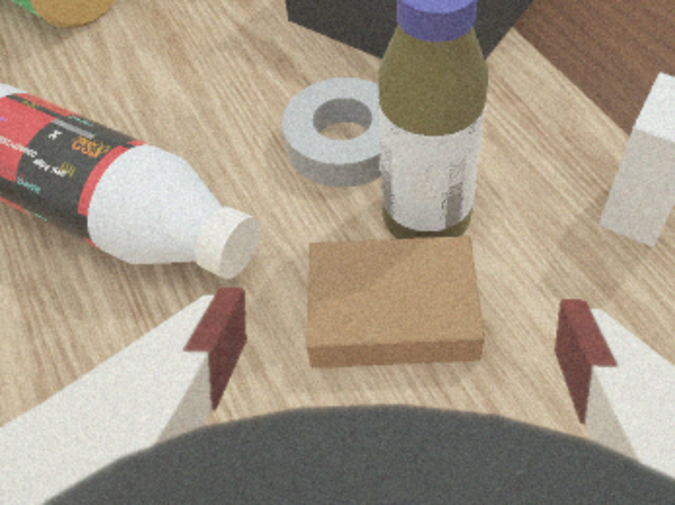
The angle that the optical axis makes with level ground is 56 degrees.
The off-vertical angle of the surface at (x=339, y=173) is 1 degree.
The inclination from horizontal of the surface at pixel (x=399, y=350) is 88 degrees.
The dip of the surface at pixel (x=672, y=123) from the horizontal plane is 0 degrees.
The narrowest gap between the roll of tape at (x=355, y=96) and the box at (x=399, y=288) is 4.9 cm.
